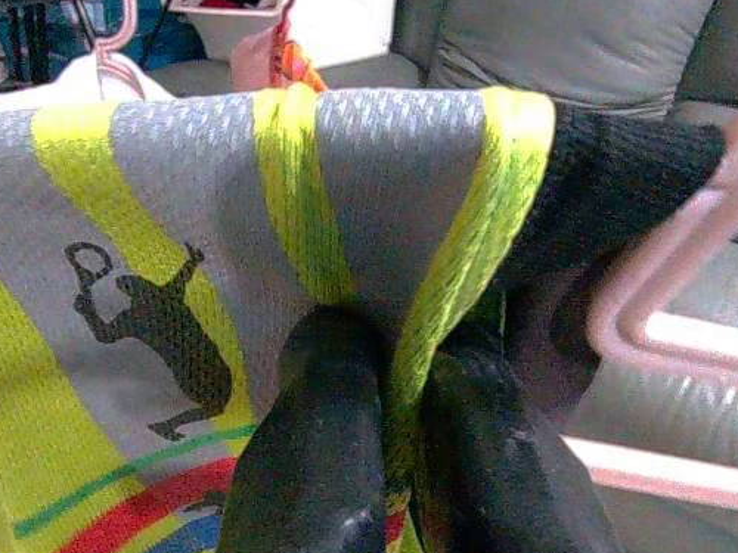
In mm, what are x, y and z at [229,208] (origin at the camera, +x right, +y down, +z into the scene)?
(-19, -9, 83)

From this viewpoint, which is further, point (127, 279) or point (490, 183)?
point (127, 279)

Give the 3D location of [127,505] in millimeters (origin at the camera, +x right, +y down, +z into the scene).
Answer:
(-55, 52, 133)

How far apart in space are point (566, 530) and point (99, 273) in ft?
0.25

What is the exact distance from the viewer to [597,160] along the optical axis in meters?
0.06

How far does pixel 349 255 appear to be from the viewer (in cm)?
8.4

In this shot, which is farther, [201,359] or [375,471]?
[201,359]

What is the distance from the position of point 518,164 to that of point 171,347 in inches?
2.80

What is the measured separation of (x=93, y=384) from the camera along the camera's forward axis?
0.11 meters

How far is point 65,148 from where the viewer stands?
0.251ft

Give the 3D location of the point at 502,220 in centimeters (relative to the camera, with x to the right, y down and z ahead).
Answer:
(1.4, -0.6, 6.6)

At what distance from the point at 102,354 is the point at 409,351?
62 mm

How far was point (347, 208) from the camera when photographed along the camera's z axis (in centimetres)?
7.8

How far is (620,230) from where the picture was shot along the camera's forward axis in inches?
2.78

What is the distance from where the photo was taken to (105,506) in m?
0.13

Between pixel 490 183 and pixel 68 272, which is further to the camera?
pixel 68 272

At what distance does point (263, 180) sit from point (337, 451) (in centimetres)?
3.6

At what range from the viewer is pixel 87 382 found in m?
0.11

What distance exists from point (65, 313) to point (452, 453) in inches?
2.85

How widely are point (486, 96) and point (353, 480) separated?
0.139 ft

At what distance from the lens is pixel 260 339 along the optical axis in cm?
10.3
